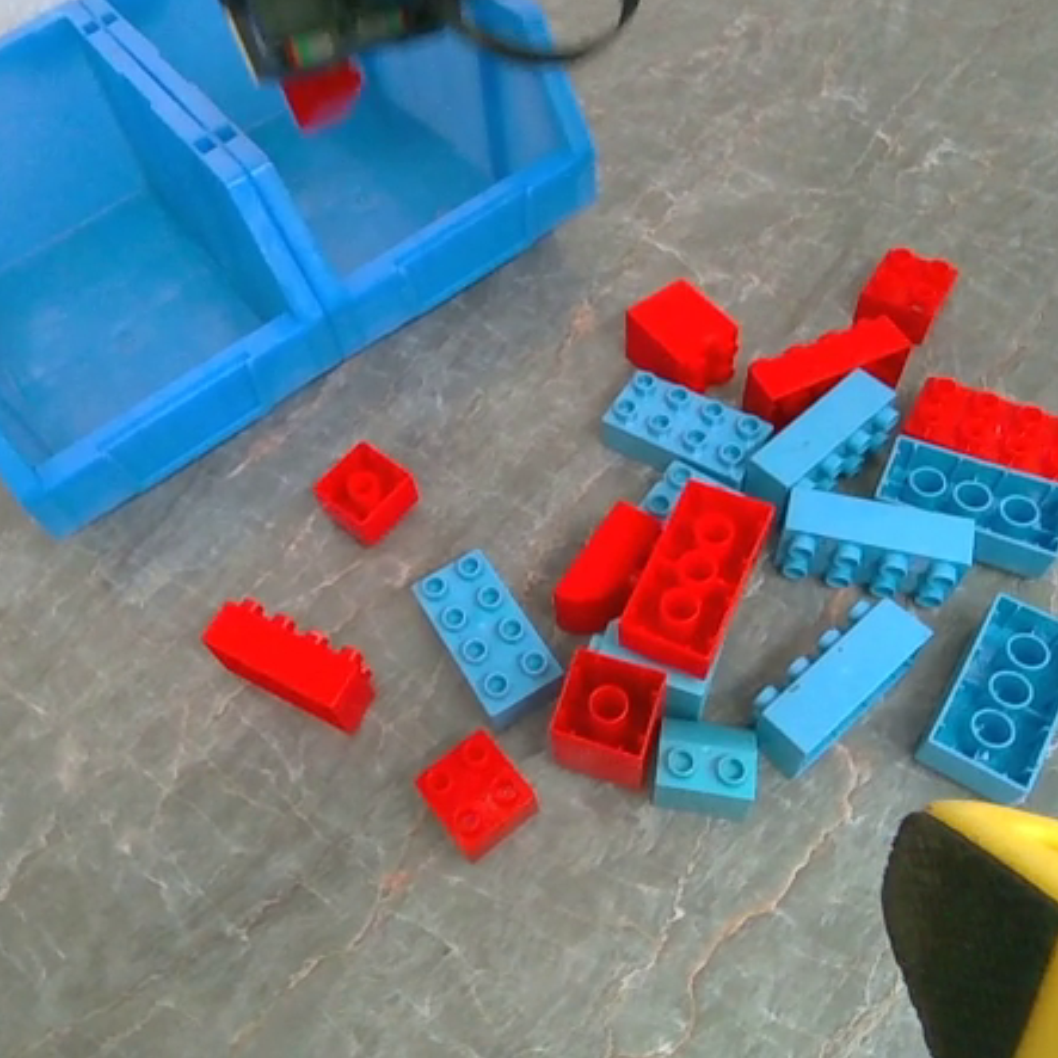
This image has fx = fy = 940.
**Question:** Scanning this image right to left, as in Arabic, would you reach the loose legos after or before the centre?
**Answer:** before

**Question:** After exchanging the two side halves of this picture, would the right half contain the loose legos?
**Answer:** no

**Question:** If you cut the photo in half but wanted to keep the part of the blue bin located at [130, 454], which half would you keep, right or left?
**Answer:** left

